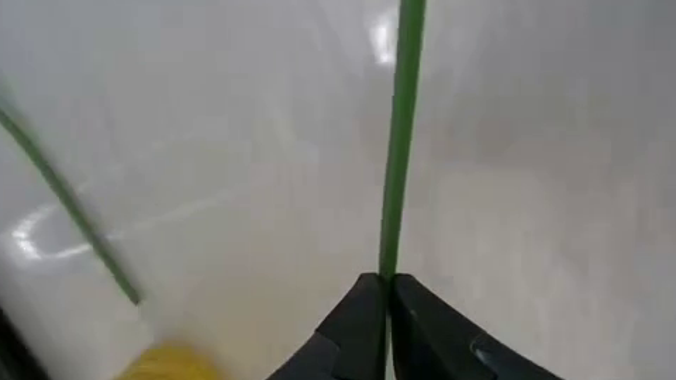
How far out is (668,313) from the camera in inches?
5.90

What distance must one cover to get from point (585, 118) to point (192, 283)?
0.18 metres

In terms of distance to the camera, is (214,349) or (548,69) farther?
(214,349)

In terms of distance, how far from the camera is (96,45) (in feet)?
0.62

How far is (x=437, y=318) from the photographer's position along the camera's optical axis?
0.08m

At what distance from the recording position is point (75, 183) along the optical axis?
0.22m

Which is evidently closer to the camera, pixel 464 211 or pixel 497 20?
pixel 497 20

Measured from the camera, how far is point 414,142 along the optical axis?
0.16 metres

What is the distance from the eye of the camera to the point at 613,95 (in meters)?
0.14

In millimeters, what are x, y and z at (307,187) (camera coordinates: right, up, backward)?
(-12, 1, -178)

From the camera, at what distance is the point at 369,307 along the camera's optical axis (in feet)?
0.28

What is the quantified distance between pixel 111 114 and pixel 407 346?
0.557 ft

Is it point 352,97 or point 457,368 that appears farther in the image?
point 352,97

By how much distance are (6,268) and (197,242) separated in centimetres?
13.5

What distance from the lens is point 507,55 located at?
0.14 meters

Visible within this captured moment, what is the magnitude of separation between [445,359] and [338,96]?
0.378ft

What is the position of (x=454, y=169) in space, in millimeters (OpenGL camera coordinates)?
(40, 7, -158)
